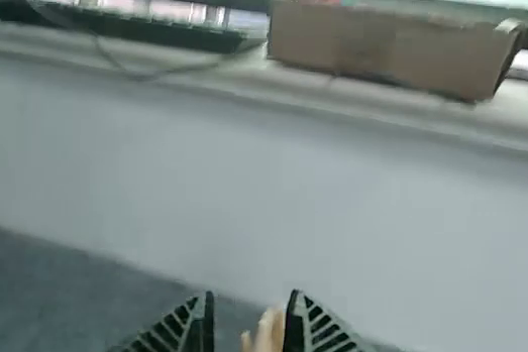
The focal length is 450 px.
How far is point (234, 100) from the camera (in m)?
0.43
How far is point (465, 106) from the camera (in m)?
0.33
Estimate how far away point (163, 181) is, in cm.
50.4
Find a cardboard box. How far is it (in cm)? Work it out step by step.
Pixel: (437, 54)
Endpoints: (269, 37), (510, 62)
Size in the image = sqrt((510 - 269)**2 + (62 - 37)**2) = 242 px
Actual size ~ 17.6 cm
Depth = focal length * actual size / size in the image = 450 * 17.6 / 242 = 32.7 cm
